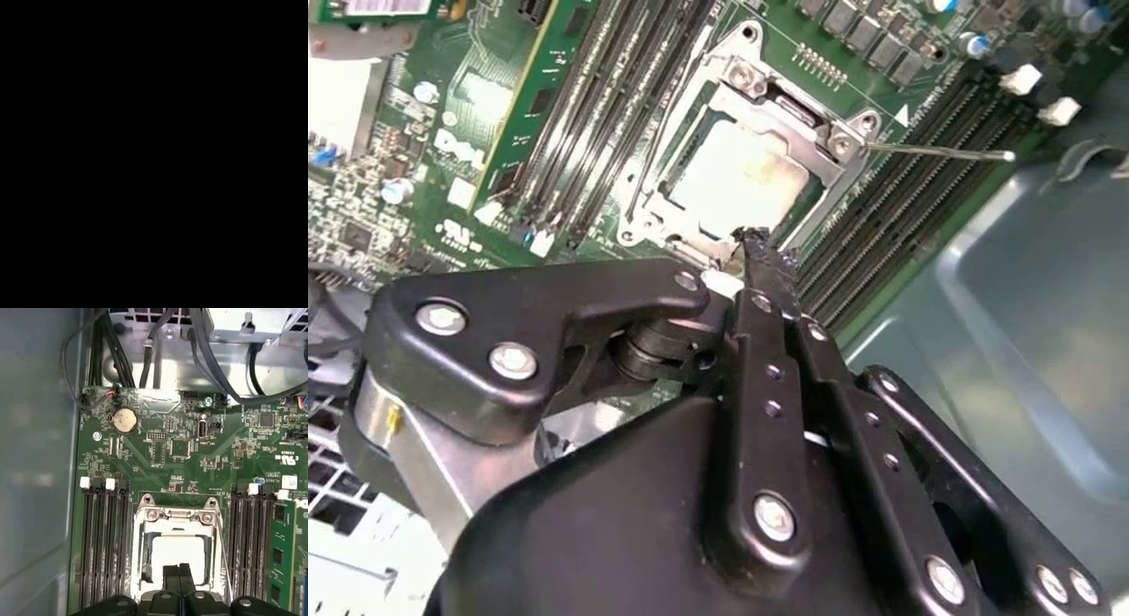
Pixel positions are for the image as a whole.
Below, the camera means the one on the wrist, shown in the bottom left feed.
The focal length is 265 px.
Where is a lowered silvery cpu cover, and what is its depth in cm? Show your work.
Pixel: (177, 514)
Edge pixels: (131, 545), (224, 545)
Size in pixels = 224 − 131 = 93 px
True size ≈ 7.8 cm
Distance from the camera = focal length × true size / size in pixels = 265 × 7.8 / 93 = 22.2 cm
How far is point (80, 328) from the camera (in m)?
0.203
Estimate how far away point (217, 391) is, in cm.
24.1
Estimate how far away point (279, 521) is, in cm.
21.0
